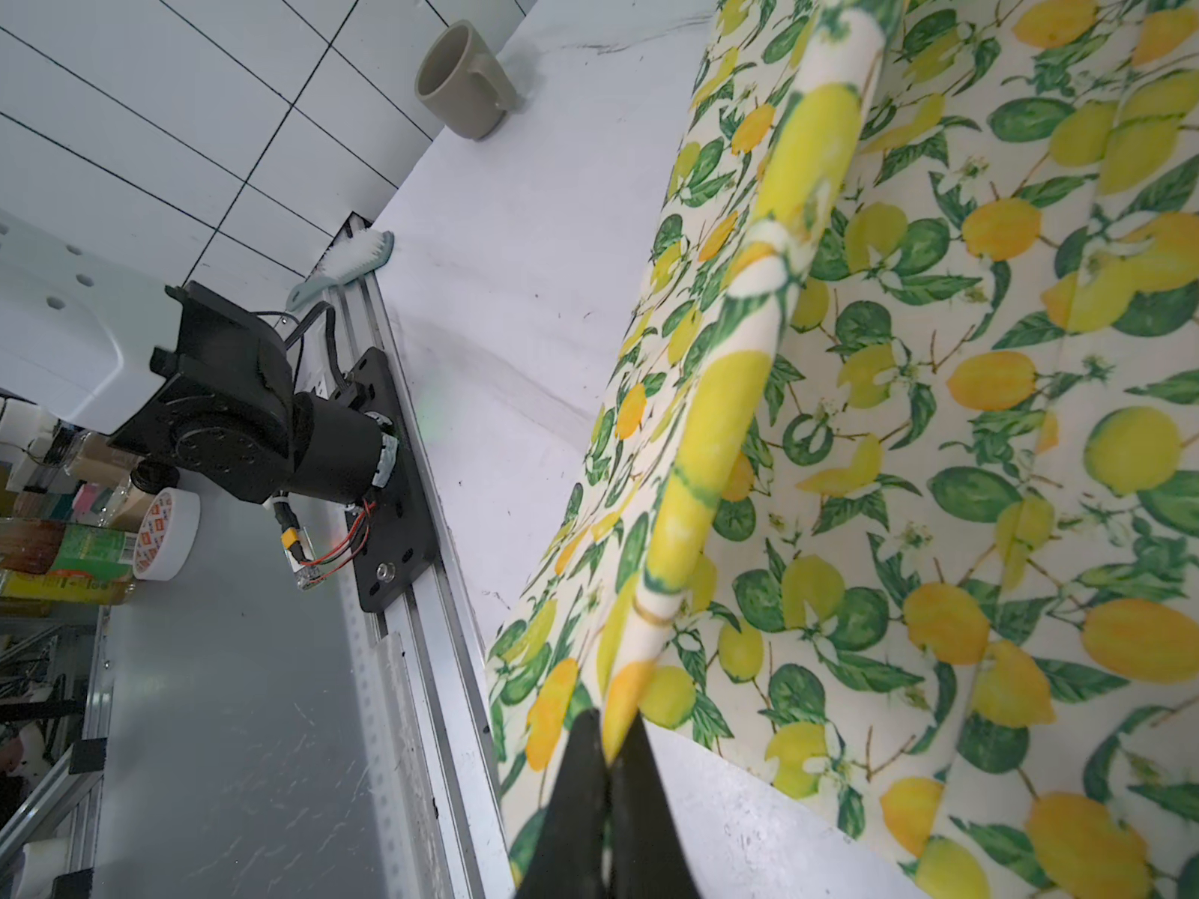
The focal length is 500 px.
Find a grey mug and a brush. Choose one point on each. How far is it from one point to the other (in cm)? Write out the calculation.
Grey mug: at (464, 81), depth ≈ 37.7 cm
Brush: at (343, 264), depth ≈ 47.7 cm
Offset in the image plane ≈ 17.3 cm
Depth offset = 47.7 − 37.7 = 10.0 cm
Distance = √(offset in the image plane² + depth offset²) = √(17.3² + 10.0²) = 20.0 cm
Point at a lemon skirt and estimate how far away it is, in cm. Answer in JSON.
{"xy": [1075, 390], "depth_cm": 16.1}
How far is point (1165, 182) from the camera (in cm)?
16.0
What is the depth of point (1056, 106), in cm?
18.5
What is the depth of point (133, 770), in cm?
46.0
